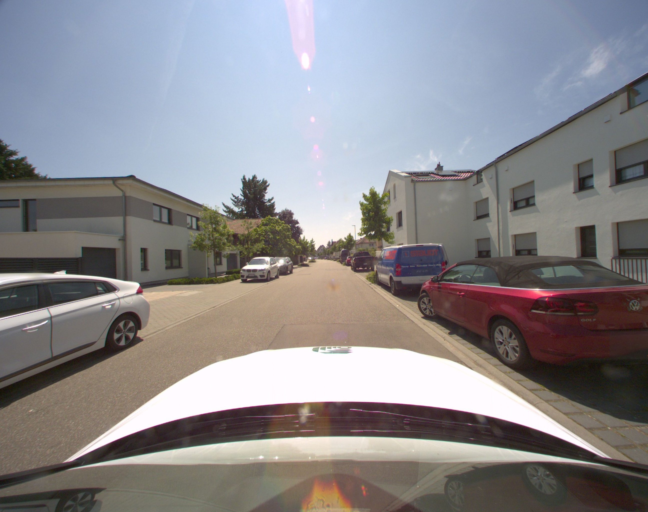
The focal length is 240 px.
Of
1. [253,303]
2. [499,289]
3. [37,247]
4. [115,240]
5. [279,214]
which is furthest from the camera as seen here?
[279,214]

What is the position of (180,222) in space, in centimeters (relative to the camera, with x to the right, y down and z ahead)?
(-1195, -252, 1957)

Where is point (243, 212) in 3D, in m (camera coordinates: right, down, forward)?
(-20.62, -10.13, 58.81)

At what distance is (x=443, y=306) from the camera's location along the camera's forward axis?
15.9 ft

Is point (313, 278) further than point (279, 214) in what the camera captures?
No

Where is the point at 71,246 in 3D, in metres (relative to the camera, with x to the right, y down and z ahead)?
(-12.48, -0.39, 11.77)

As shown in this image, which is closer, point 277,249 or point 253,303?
point 253,303

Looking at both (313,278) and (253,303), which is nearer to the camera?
(253,303)

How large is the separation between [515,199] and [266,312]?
53.8 ft

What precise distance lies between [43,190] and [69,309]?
701 inches

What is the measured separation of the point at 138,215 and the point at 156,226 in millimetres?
1688

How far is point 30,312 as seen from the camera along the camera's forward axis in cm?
312

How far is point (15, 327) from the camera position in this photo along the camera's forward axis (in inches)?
115

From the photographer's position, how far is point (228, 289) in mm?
12492

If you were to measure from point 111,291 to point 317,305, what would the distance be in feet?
15.8

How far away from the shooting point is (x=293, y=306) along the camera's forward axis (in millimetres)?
7622

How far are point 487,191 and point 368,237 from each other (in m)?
9.95

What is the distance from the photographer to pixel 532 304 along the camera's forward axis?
2.86m

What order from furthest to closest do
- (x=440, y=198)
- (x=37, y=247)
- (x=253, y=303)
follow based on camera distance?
1. (x=440, y=198)
2. (x=37, y=247)
3. (x=253, y=303)

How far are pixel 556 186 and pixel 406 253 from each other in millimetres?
9783

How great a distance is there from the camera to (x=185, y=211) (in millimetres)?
20261

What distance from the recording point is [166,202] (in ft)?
58.8

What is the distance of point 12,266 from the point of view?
30.1 feet
